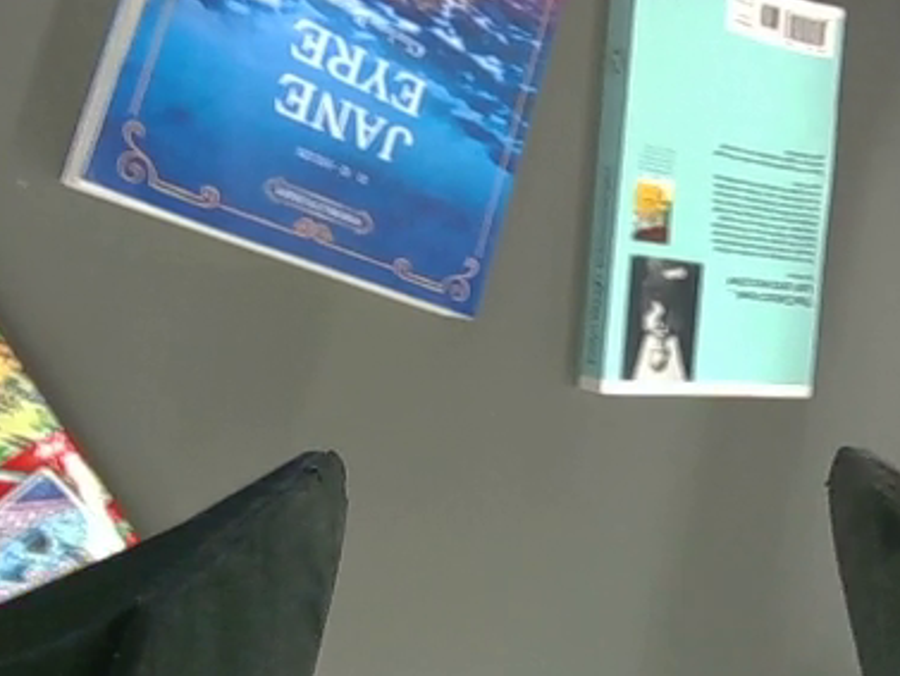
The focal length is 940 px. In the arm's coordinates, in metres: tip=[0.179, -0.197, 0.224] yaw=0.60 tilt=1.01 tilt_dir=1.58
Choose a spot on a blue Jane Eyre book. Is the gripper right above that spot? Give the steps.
Blue Jane Eyre book: pixel (318, 72)
Where the gripper would land: (165, 356)
Gap right in the picture ~ 0.044 m
Gap up in the picture ~ 0.095 m
Picture right, in the arm's axes = (cos(yaw), sin(yaw)) = (cos(0.60), sin(0.60)) = (0.825, 0.565)
Picture up, in the arm's axes = (-sin(yaw), cos(yaw)) = (-0.565, 0.825)
Move = gap right * picture right + gap up * picture up = 0.044 * (0.825, 0.565) + 0.095 * (-0.565, 0.825) = (-0.017, 0.103) m
Target = tip + move = (0.179, -0.197) + (-0.017, 0.103) = (0.162, -0.094) m
Length of the move = sqrt((-0.017)**2 + 0.103**2) = 0.104 m
Lined up (within 0.02 m)? 0.104 >= 0.02, so no
